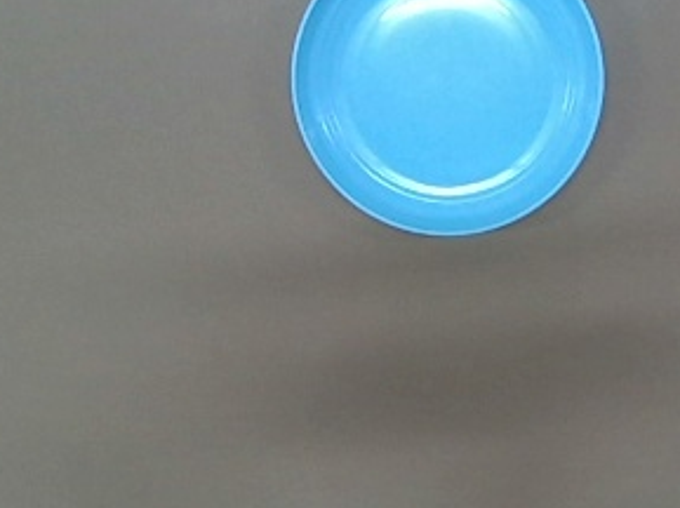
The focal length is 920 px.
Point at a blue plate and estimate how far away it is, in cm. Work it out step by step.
Location: (448, 81)
Endpoints: (290, 79), (605, 79)
Apparent size = 605 - 290 = 315 px
Real size ≈ 20.0 cm
Depth = focal length · real size / apparent size = 920 · 20.0 / 315 = 58.4 cm
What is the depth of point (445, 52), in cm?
59.1
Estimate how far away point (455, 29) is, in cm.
58.8
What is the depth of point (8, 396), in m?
0.650
